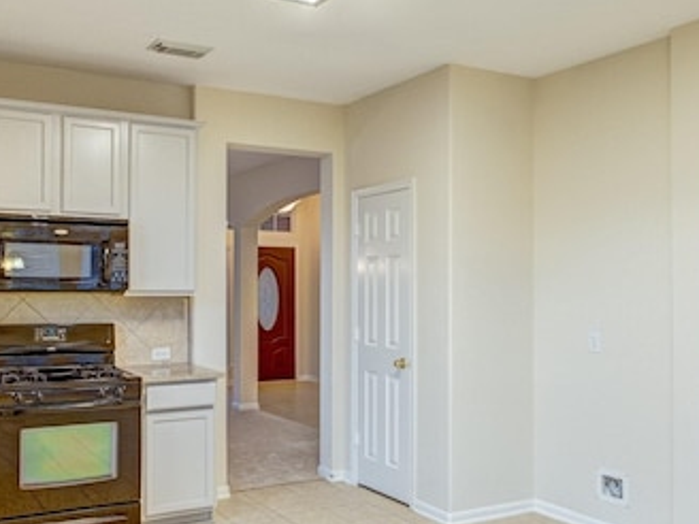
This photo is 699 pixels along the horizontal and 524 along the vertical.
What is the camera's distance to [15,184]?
4099mm

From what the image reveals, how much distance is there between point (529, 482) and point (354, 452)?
123 centimetres

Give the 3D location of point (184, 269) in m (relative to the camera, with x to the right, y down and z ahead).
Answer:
(-1.03, 0.05, 4.63)

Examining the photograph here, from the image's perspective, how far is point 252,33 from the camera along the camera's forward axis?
12.9 feet

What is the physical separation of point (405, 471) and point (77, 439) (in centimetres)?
203

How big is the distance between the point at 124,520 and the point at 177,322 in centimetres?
136

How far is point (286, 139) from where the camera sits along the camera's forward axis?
528 cm

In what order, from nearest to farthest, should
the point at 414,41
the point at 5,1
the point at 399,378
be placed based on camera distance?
the point at 5,1 < the point at 414,41 < the point at 399,378

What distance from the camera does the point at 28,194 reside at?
4.13m

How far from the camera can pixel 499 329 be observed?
4622 millimetres

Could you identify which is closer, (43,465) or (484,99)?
(43,465)

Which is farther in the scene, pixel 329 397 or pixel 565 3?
pixel 329 397

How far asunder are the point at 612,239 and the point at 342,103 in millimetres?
2165

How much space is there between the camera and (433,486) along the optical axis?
451cm

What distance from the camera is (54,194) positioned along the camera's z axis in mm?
4207

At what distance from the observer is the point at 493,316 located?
4595 millimetres

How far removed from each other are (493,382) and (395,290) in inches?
33.3

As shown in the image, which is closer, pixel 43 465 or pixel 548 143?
pixel 43 465

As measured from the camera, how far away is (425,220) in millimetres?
4646

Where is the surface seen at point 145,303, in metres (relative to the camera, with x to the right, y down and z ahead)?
(-1.32, 0.27, 4.81)

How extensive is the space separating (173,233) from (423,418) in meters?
1.91

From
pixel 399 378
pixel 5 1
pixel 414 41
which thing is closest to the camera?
pixel 5 1

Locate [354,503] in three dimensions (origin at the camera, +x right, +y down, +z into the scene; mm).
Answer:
(30, 1555, 4799)
